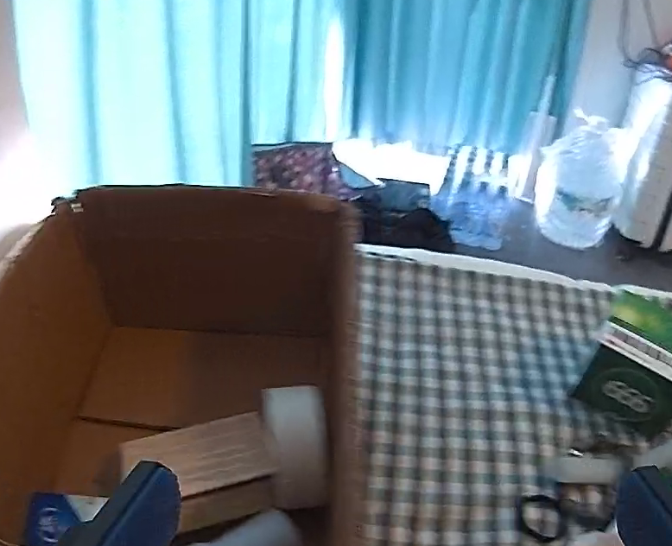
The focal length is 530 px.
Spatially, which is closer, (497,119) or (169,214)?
(169,214)

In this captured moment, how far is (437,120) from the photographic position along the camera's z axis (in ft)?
6.74

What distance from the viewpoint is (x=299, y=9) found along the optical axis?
1.52 meters

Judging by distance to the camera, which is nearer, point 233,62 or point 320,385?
point 320,385

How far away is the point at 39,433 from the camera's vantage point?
1.043ft

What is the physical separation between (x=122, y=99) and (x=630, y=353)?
85.7 centimetres

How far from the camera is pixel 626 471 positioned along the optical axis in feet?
1.12

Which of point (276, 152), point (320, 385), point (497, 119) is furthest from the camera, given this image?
point (497, 119)

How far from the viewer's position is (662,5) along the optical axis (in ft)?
4.87

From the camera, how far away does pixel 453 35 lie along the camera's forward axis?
184.7cm

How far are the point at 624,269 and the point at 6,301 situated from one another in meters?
1.78

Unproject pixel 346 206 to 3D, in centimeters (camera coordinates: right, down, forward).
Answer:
(0.7, -4.4, 35.7)

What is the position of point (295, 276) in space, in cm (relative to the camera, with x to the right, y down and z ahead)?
(-3.0, 0.3, 40.1)

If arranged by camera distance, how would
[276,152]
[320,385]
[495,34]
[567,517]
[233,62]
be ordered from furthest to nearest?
[495,34] → [276,152] → [233,62] → [320,385] → [567,517]

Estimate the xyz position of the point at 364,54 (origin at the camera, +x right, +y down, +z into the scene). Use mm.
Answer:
(95, -852, 1955)

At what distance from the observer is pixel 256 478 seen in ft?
1.02

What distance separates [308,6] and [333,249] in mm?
1499

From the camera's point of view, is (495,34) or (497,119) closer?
(495,34)

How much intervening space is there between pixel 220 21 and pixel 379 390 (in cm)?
93.8

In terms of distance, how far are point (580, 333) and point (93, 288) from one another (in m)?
0.44

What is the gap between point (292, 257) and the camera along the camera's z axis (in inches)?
15.29

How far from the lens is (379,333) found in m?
0.47

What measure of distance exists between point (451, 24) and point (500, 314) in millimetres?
1688
